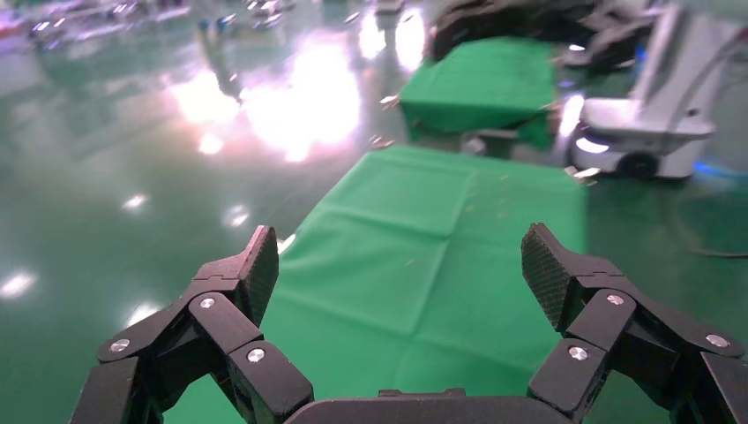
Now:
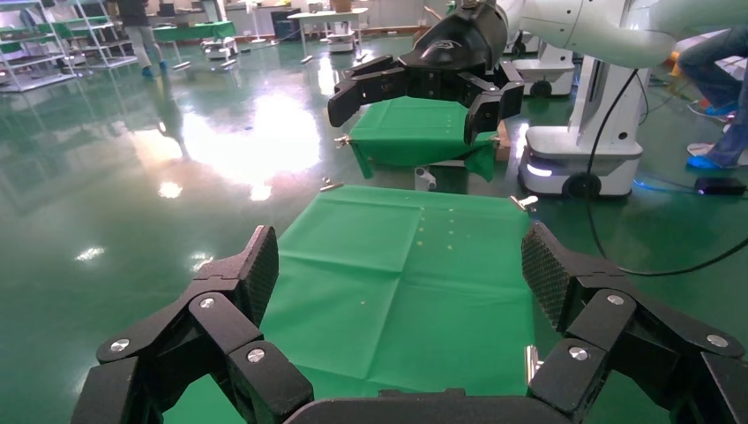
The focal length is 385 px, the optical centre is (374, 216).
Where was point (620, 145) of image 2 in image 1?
[688, 123]
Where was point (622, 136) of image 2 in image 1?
[691, 113]
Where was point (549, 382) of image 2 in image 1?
on the gripper
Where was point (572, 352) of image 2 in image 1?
on the gripper
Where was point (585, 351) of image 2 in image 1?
on the gripper
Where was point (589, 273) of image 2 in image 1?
on the gripper
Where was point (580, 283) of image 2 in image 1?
on the gripper
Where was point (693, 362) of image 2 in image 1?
on the gripper
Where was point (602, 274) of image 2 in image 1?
on the gripper
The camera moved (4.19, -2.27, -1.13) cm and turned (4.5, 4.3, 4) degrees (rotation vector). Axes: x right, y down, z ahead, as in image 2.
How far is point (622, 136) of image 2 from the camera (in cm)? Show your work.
In image 1: (691, 113)
Lens distortion: small
Corrected for the turn = (691, 113) rotated by (-4.5, -4.3, -4) degrees = (634, 130)
Shift in x = 634 - 622 = 12 px
Pixels from centre = 634 - 374 = 260 px
Depth = (focal length * move right - pixels from centre * move ahead) / shift = (385 * 4.19 - 260 * (-1.13)) / 12 = (1613.15 - (-293.8)) / 12 = 1906.95 / 12 = 158.9 cm
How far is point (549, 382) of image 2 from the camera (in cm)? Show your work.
In image 1: it moves with the camera, so can't triangulate
Depth: about 7.6 cm
